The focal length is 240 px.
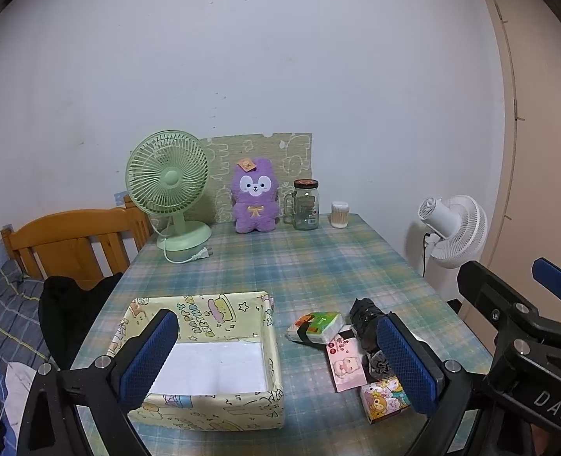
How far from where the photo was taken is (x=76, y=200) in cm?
66.5

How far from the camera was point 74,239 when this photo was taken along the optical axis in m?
0.689

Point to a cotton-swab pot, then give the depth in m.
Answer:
(340,214), 0.716 m

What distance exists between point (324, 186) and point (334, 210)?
12.2 cm

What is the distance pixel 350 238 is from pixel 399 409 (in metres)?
0.504

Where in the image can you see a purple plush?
[255, 200]

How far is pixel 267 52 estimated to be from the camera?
60.2 centimetres

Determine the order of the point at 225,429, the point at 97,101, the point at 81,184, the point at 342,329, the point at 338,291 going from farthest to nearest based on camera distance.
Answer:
the point at 81,184 > the point at 97,101 > the point at 338,291 > the point at 342,329 > the point at 225,429

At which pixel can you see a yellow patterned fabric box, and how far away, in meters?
(234, 403), 0.166 meters

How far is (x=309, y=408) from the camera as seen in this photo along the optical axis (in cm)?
23.6

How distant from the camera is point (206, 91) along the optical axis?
62.8 cm

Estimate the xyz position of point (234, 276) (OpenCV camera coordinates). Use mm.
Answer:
(-101, 105, 511)

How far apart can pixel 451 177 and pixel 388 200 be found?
36.4 cm

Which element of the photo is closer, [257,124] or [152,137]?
[152,137]

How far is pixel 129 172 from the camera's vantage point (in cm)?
46.9

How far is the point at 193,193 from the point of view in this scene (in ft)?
1.897

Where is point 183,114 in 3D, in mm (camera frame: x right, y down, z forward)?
(-296, -357, 644)

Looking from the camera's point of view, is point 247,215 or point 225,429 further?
point 247,215

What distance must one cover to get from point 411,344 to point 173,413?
231mm

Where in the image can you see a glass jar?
(306,204)

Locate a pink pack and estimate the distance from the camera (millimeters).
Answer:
[346,364], 272 millimeters

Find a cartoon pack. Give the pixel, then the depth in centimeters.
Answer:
(385,399), 21.2 centimeters

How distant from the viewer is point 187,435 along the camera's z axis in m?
0.192
